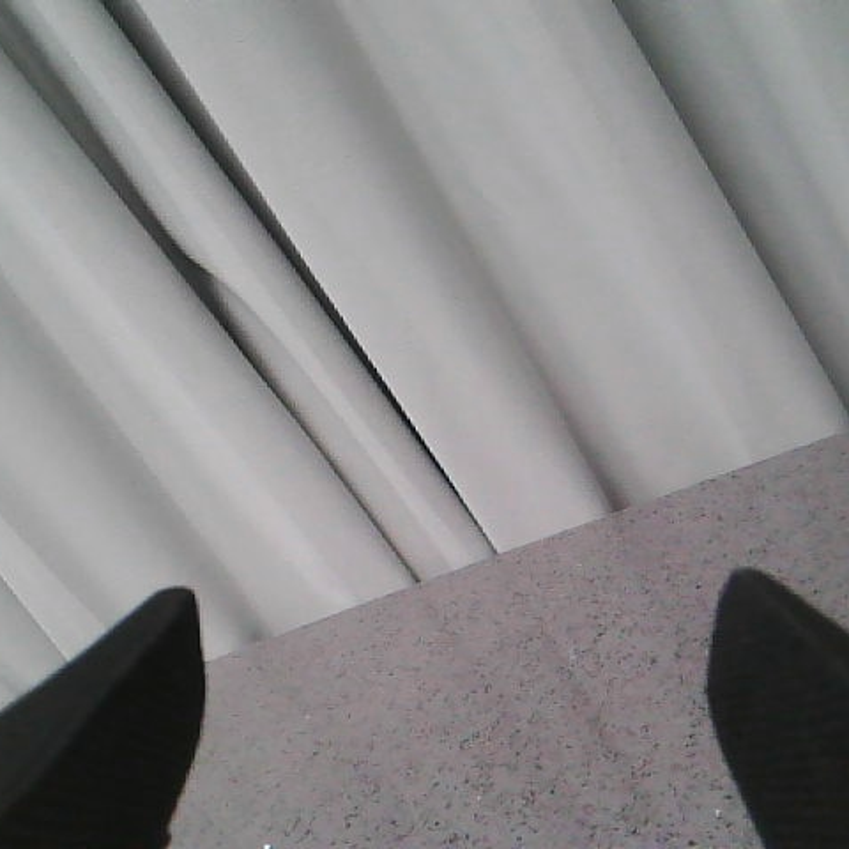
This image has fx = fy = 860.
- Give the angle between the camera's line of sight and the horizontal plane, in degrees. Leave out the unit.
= 16
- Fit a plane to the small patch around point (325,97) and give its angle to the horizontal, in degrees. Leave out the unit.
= 89
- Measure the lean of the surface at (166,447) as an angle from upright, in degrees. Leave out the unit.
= 2
